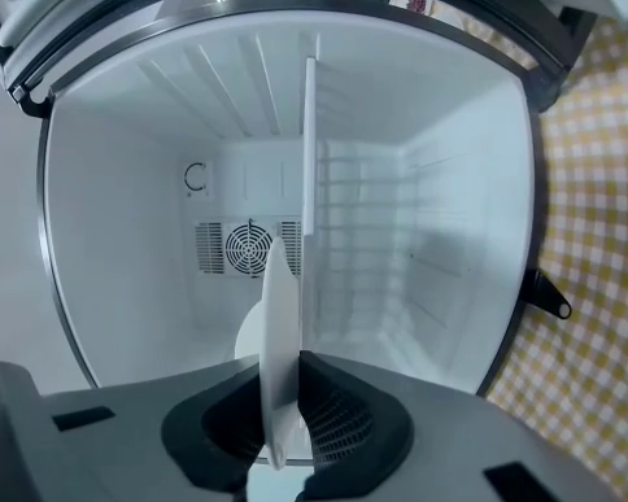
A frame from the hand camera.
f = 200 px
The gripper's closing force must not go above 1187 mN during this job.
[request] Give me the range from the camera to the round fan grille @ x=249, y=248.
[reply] about 30 cm
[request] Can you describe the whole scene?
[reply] The camera looks into a white, box-like compartment split by an upright divider, with a round fan grille flanked by slotted vents on the left side. A grey and black gripper at the bottom holds a thin white object with a curved edge. A yellow and white checked cloth lies to the right of the container.
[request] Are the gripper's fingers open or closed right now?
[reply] They are nearly closed, with a thin white object between them.
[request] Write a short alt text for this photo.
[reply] A gripper holds a thin white object over an open white container with a divider and a fan grille inside.
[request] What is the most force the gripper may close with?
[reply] 1187 mN
